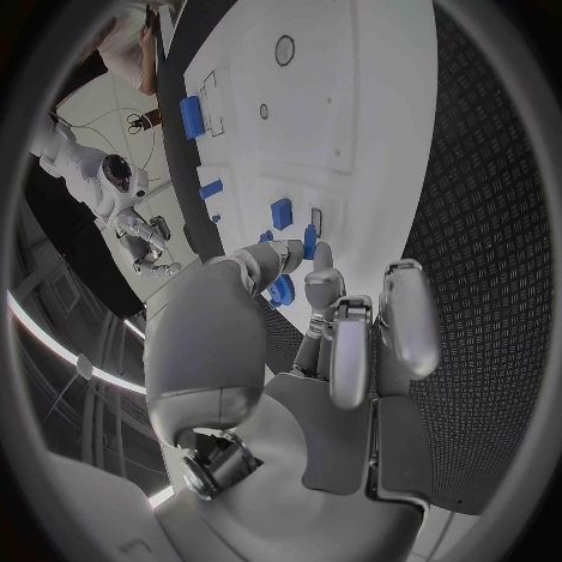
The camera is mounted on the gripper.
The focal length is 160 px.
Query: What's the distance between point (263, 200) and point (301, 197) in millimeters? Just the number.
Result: 65
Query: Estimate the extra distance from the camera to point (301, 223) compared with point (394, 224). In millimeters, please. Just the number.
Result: 62
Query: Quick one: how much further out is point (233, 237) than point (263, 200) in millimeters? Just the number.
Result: 127
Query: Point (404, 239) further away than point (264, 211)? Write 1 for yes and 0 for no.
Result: 0
